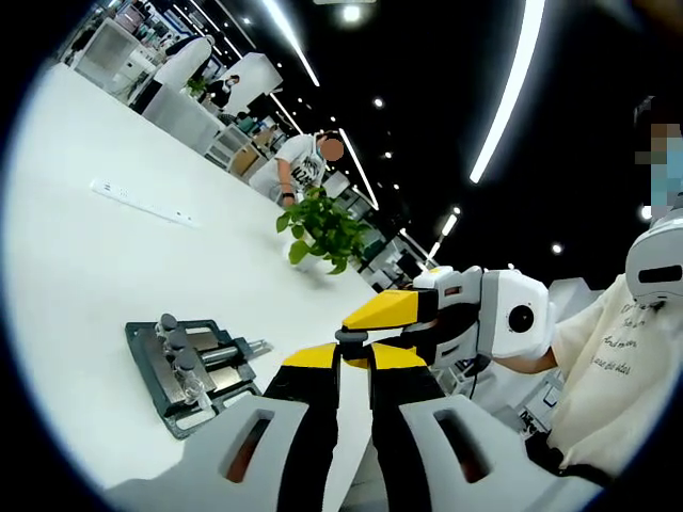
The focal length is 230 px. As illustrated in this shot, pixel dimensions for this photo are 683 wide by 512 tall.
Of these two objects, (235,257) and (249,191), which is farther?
(249,191)

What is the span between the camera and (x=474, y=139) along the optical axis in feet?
7.84

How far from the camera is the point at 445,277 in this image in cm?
15.2

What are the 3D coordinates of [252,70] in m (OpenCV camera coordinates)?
(-2.148, -3.956, 3.479)

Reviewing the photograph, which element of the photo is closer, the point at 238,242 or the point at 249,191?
the point at 238,242

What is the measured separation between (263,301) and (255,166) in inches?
164.94

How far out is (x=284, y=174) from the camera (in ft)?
4.65

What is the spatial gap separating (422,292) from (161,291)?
325mm

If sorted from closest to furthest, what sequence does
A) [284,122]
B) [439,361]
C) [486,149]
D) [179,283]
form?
[439,361]
[179,283]
[486,149]
[284,122]

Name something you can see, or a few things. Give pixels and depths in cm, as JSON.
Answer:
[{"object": "stopper", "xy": [351, 337], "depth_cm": 11.4}, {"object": "vise", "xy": [193, 368], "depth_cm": 14.4}]

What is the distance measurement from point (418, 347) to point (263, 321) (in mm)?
342

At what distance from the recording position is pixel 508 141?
1.91 metres

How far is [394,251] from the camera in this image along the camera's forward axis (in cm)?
500.2

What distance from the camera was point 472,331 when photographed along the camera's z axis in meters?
0.16

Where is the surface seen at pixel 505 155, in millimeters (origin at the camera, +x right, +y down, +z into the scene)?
(1936, -1164, 2122)

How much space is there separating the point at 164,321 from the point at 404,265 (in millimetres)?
4291

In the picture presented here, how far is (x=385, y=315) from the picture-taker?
0.406 ft

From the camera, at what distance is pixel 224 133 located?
7.473 feet
